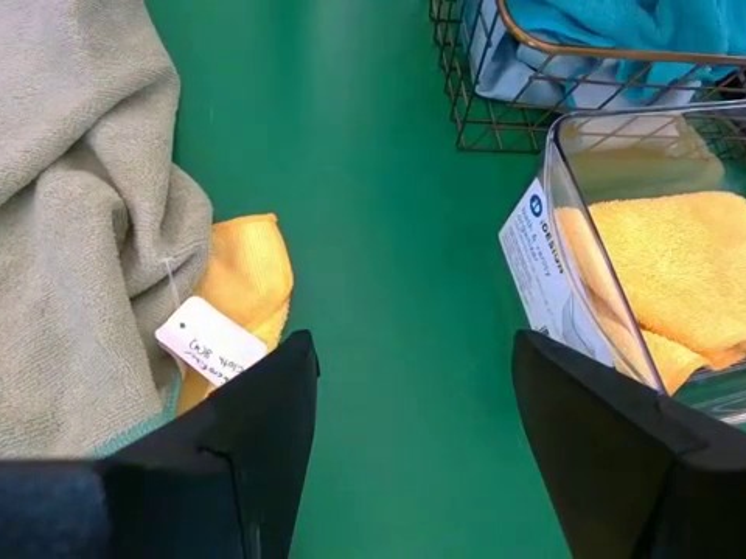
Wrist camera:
Prompt: Fingertips to the label at <199, 334>: how far? Report lengths in centimeters. Return JSON.
Response: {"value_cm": 15.8}

Prompt: Report fingertip-to-light blue towel at <686, 25> range. Report lengths in centimeters. Return JSON.
Response: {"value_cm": 34.5}

Prompt: Is the gripper's aim off the yellow towel at <247, 281> by no more than 4 centimeters? Return JSON.
Response: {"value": false}

Prompt: how far forward must the claw go to be level with the yellow towel at <247, 281>
Report lengths in centimeters. Return JSON.
Response: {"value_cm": 16.0}

